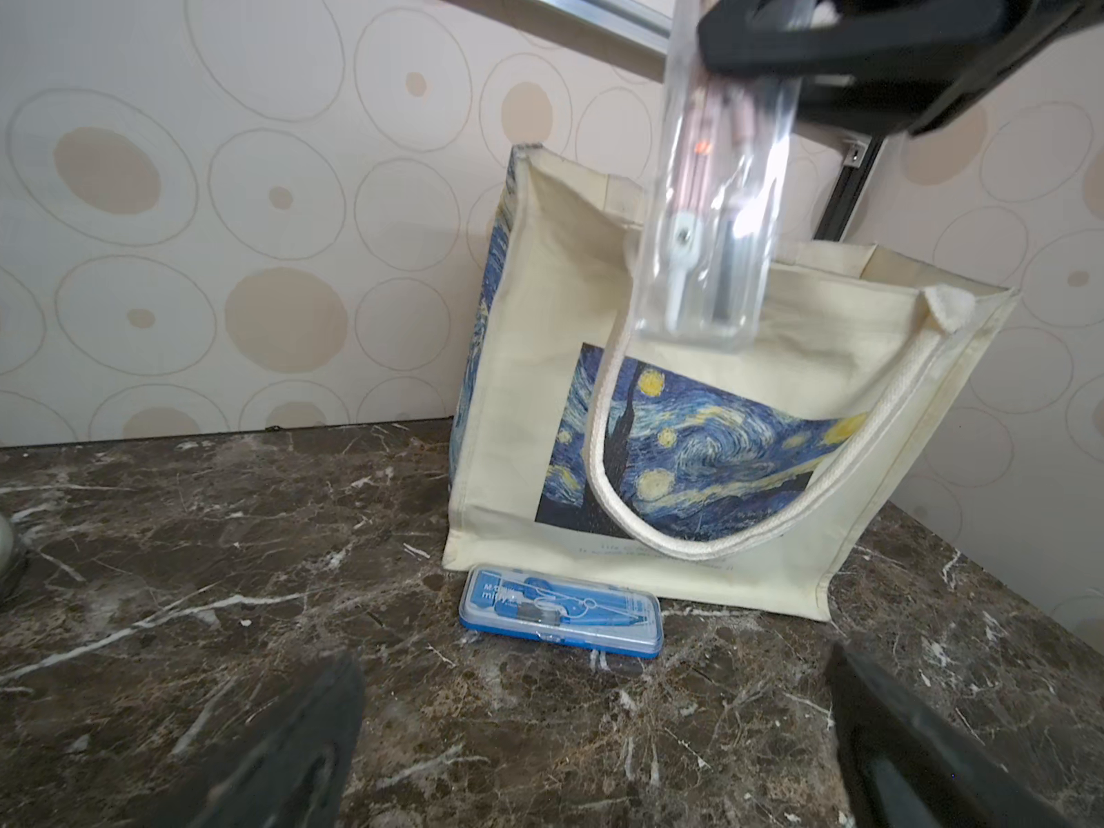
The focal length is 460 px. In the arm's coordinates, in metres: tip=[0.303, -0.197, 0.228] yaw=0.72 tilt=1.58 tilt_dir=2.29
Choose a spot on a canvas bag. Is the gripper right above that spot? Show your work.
Canvas bag: at (833, 343)
Where the gripper would land: below the image
Gap right in the image ≈ 0.145 m
Gap up in the image ≈ 0.212 m
Image right, in the arm's axes = (cos(yaw), sin(yaw)) = (cos(0.72), sin(0.72)) = (0.752, 0.659)
Image up, in the arm's axes = (-sin(yaw), cos(yaw)) = (-0.659, 0.752)
Move = gap right · image right + gap up · image up = 0.145 · (0.752, 0.659) + 0.212 · (-0.659, 0.752) = (-0.031, 0.255) m
Goal = tip + move = (0.303, -0.197) + (-0.031, 0.255) = (0.272, 0.058) m
Length of the move = √((-0.031)² + 0.255²) = 0.257 m
Lined up (within 0.02 m)? 0.257 ≥ 0.02, so no
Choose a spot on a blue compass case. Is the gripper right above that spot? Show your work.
Blue compass case: at (559, 609)
Where the gripper would land: below the image
Gap right in the image ≈ 0.020 m
Gap up in the image ≈ 0.195 m
Image right, in the arm's axes = (cos(yaw), sin(yaw)) = (cos(0.72), sin(0.72)) = (0.752, 0.659)
Image up, in the arm's axes = (-sin(yaw), cos(yaw)) = (-0.659, 0.752)
Move = gap right · image right + gap up · image up = 0.020 · (0.752, 0.659) + 0.195 · (-0.659, 0.752) = (-0.113, 0.160) m
Goal = tip + move = (0.303, -0.197) + (-0.113, 0.160) = (0.190, -0.037) m
Length of the move = √((-0.113)² + 0.160²) = 0.196 m
Lined up (within 0.02 m)? 0.196 ≥ 0.02, so no
